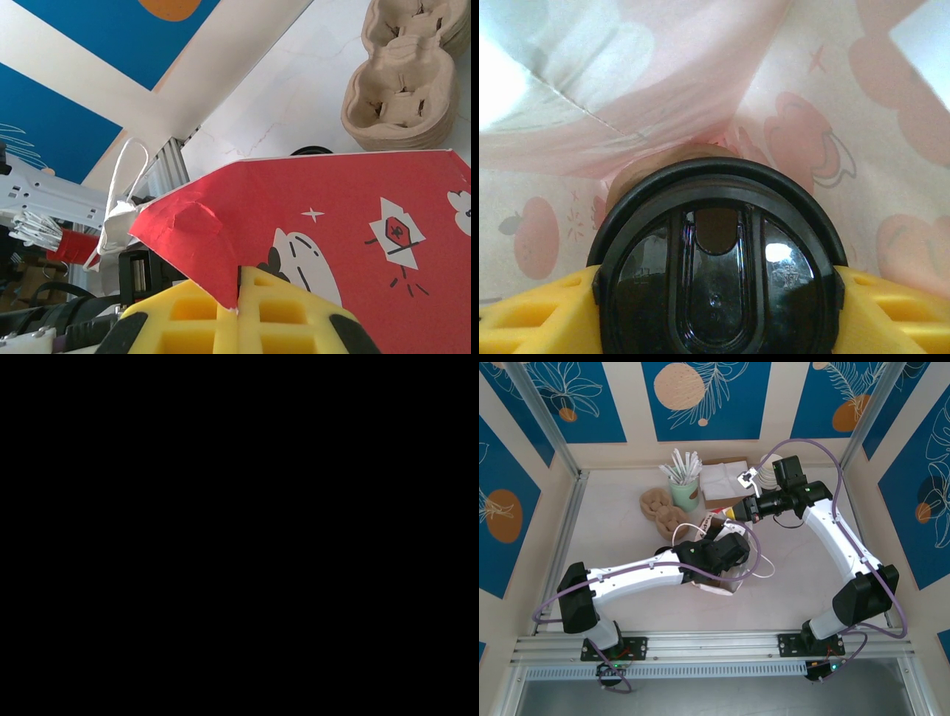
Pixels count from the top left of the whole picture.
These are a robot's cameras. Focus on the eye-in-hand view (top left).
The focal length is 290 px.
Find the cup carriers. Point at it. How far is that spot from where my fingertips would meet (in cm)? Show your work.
Where the fingertips would meet: at (238, 280), depth ≈ 9.4 cm
Cup carriers: at (401, 96), depth ≈ 34.0 cm
Ahead = object depth - fingertip depth = 34.0 - 9.4 = 24.6 cm
Right of the fingertips ≈ 19.7 cm
Down from the fingertips ≈ -12.9 cm
Straight-line distance = √(ahead² + right² + down²) = √(24.6² + 19.7² + (-12.9)²) = 34.1 cm
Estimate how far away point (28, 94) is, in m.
0.63
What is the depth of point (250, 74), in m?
0.67
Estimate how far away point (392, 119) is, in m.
0.34
